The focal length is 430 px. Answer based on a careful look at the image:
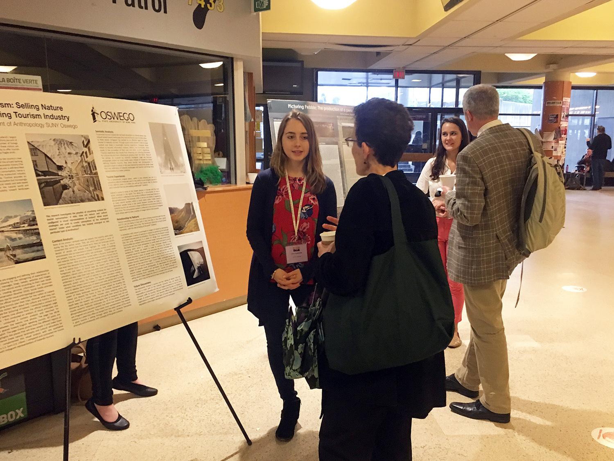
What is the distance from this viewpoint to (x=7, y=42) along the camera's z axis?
278cm

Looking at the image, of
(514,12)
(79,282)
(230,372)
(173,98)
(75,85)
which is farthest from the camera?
(514,12)

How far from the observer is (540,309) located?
3834mm

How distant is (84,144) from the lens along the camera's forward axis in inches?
60.4

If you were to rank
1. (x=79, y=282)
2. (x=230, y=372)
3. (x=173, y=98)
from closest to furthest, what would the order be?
(x=79, y=282) < (x=230, y=372) < (x=173, y=98)

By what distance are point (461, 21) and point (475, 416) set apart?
15.2ft

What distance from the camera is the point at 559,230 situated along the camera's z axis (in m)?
2.03

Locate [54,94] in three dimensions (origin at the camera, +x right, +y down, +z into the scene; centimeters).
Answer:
(-85, -46, 144)

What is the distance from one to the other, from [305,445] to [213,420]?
20.8 inches

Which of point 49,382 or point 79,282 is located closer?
point 79,282

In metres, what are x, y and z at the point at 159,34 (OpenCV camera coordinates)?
(-1.11, -1.47, 3.22)

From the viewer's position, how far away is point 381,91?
9.97m

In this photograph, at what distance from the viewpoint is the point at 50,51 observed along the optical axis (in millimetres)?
2943

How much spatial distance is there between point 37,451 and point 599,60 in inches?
400

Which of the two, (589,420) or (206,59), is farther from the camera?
(206,59)

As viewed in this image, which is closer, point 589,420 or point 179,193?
point 179,193

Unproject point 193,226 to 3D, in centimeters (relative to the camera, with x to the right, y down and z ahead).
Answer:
(-51, -2, 193)

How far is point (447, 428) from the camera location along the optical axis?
221 cm

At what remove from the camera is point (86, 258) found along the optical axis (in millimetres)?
1483

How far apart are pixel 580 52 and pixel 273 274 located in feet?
26.1

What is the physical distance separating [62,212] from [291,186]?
0.96m

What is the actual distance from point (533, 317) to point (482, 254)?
6.63 feet

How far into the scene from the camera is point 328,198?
204 centimetres
